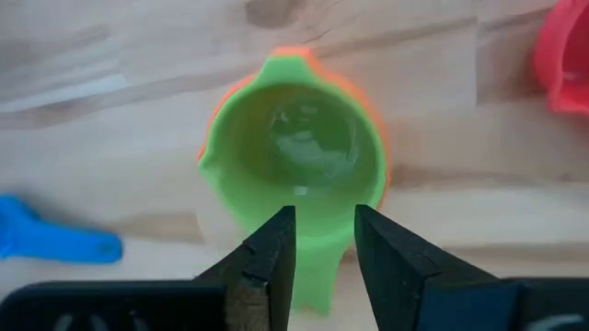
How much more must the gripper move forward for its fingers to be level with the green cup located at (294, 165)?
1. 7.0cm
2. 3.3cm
1. 7.0cm
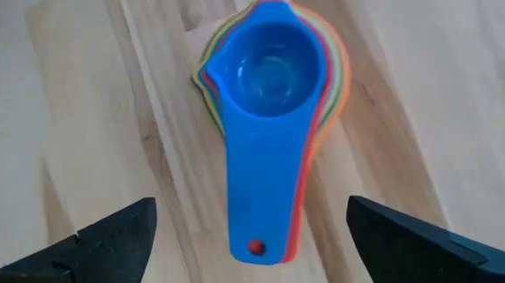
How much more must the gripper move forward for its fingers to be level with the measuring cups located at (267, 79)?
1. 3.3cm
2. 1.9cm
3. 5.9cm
3. 5.9cm
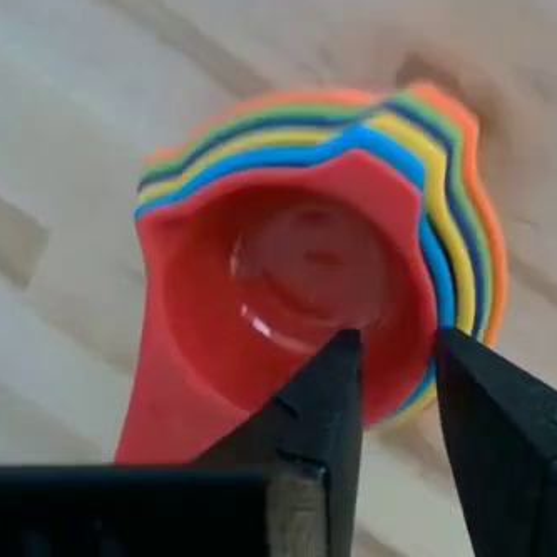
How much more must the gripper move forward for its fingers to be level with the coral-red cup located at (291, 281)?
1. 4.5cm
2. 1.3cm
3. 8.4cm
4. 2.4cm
4. 2.4cm
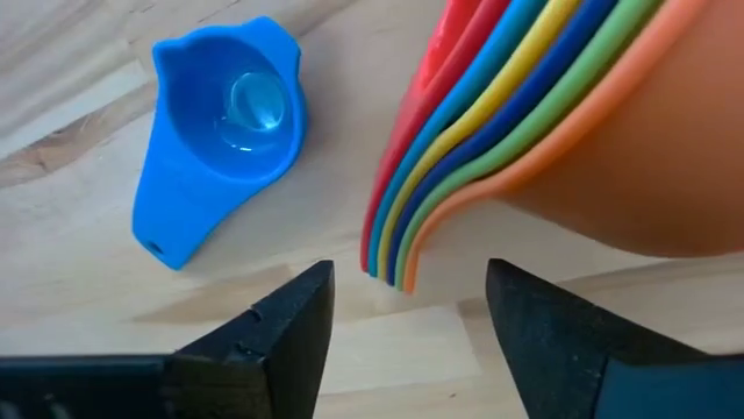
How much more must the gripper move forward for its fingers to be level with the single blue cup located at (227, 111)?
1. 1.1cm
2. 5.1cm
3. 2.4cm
2. 5.1cm
